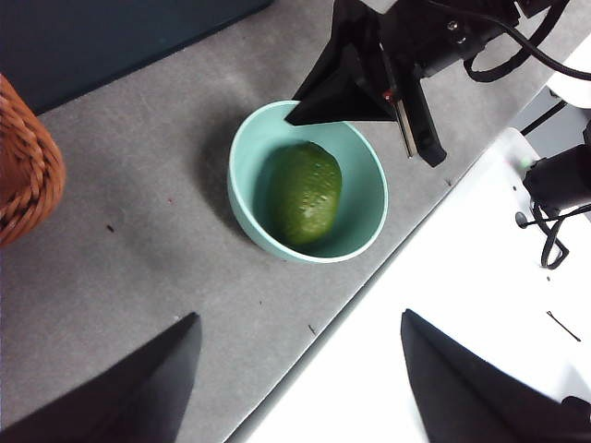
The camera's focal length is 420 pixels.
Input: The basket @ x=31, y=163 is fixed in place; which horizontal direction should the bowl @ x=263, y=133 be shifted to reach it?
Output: left
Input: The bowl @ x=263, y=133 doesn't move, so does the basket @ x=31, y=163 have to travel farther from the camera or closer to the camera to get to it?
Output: farther
